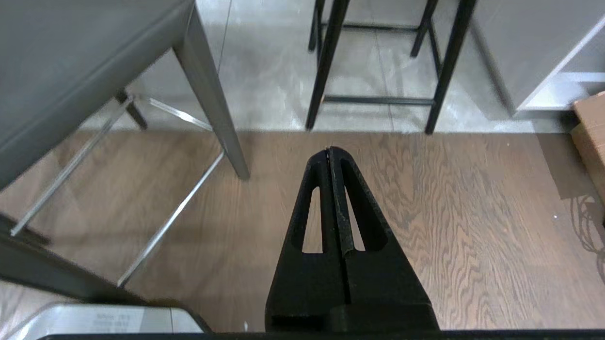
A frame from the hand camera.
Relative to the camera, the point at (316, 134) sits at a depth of 1.015 meters.
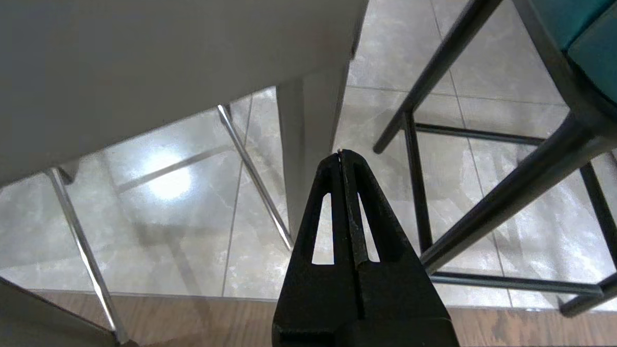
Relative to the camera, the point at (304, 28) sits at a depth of 0.218 meters.
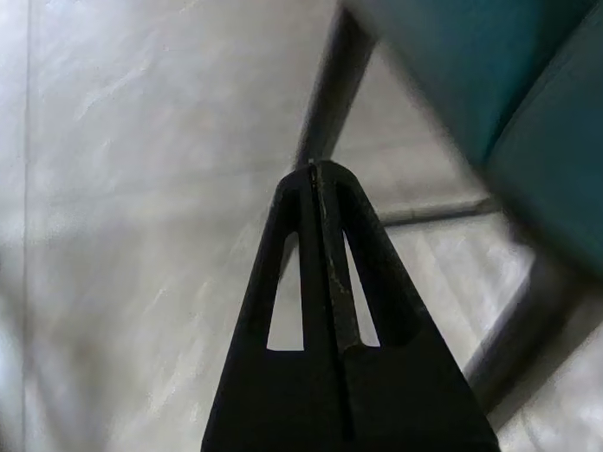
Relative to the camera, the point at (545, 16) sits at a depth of 0.186 meters.
